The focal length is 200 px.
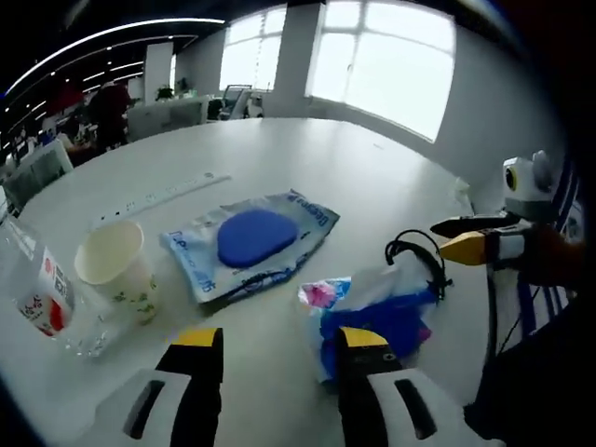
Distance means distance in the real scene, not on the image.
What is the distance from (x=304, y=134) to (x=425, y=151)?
5.714ft

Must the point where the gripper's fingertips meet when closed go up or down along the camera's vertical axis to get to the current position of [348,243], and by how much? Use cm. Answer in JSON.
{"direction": "up", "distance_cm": 4.0}

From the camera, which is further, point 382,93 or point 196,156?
point 382,93

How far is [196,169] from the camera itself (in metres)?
0.397

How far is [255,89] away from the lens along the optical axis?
291.9 cm

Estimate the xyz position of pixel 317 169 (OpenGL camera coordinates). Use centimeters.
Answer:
(6.3, 15.3, -43.5)

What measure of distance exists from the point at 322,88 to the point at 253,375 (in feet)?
10.096

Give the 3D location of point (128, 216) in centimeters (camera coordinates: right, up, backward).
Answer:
(-29.4, 3.6, -27.0)

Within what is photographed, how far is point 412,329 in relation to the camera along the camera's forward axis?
14.5cm

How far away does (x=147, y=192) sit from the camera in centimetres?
32.5

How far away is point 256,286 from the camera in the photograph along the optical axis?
20.2 cm

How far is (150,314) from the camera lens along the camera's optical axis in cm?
15.4

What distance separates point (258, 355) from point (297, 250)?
0.132 meters

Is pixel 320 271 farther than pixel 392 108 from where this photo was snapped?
No

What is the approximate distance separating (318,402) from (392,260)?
0.209 m

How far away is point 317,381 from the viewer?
144 millimetres

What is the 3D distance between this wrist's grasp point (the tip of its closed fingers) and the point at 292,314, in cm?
7.5

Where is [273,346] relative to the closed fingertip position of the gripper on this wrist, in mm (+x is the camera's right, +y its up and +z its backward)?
(-13, -54, -42)

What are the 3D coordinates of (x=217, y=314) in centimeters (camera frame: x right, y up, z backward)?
(-7.4, -8.0, -18.3)

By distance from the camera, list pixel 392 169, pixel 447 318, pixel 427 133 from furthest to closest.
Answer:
1. pixel 427 133
2. pixel 392 169
3. pixel 447 318

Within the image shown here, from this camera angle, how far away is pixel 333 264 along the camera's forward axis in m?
0.245

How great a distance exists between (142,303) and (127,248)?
0.051m

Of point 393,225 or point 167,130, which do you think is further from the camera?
point 167,130

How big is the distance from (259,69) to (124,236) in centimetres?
393.9

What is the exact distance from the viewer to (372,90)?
1.748 metres

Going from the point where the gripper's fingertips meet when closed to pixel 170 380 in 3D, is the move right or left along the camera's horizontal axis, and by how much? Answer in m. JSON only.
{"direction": "left", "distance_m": 0.040}

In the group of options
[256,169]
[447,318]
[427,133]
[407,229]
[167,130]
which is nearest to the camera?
[447,318]
